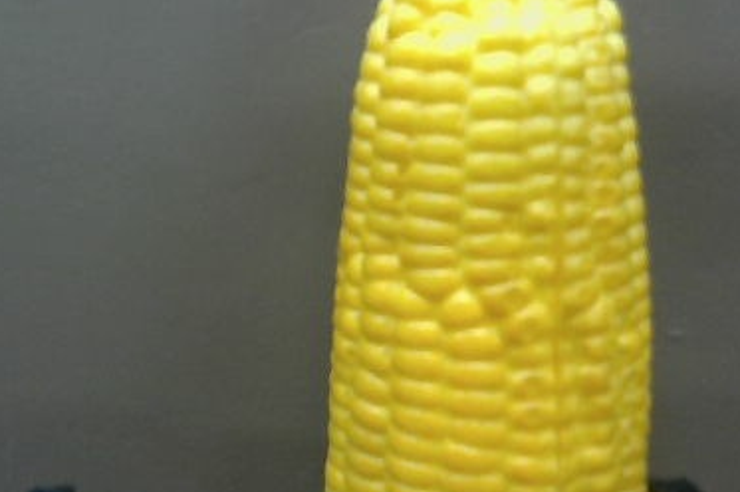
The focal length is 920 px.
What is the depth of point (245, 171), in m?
0.167
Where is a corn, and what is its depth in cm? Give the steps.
Position in the image: (493, 346)
Endpoints: (346, 206), (642, 214)
Apparent span = sqrt((642 - 346)^2 + (214 - 206)^2) = 296 px
Real span ≈ 4.1 cm
Distance = focal length * real span / apparent span = 920 * 4.1 / 296 = 12.7 cm
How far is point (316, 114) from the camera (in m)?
0.163
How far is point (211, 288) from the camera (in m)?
0.172
